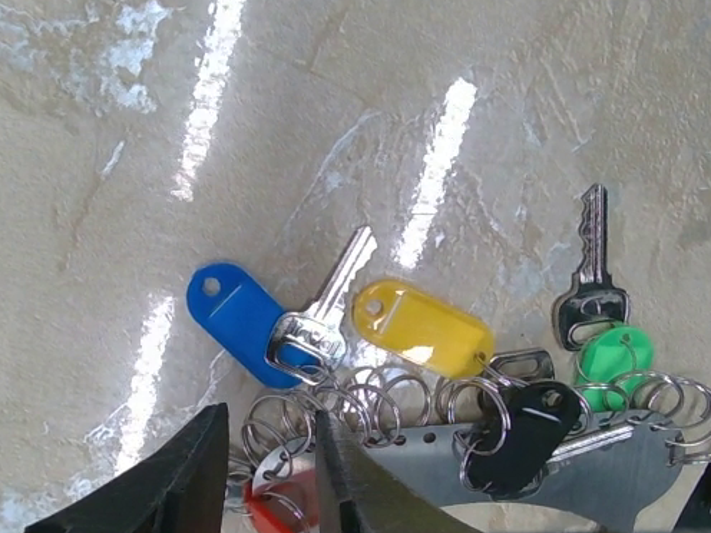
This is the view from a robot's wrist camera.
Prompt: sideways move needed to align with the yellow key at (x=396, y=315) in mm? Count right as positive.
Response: 39

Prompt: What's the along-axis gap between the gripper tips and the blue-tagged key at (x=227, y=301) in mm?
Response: 41

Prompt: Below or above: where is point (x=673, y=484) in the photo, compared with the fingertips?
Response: below

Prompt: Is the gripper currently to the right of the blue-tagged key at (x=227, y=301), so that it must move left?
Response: yep

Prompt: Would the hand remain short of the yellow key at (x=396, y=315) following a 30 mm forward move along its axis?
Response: yep

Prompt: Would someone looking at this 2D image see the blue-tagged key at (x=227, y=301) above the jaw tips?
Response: yep

